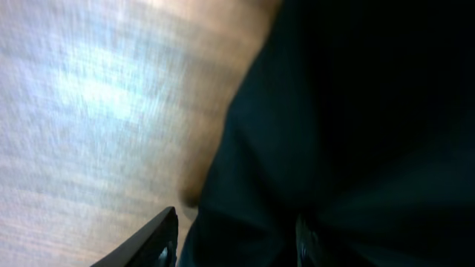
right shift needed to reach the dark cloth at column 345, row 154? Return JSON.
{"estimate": true}
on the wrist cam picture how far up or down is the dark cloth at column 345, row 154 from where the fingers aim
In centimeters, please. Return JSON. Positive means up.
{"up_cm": 3.2}
